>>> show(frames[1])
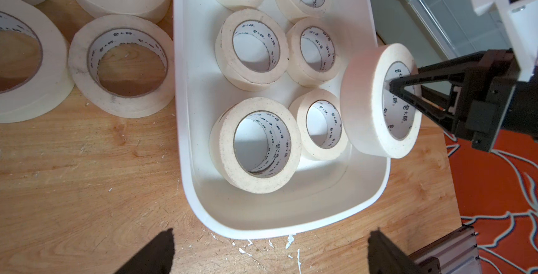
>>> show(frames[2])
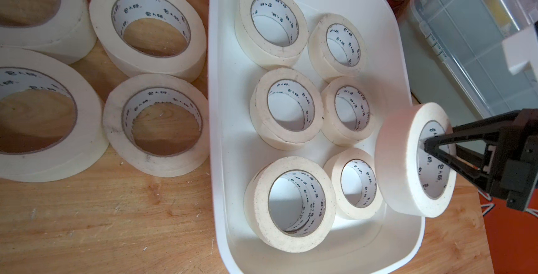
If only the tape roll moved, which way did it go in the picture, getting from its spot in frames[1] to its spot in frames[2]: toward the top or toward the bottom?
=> toward the bottom
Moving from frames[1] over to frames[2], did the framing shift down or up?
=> up
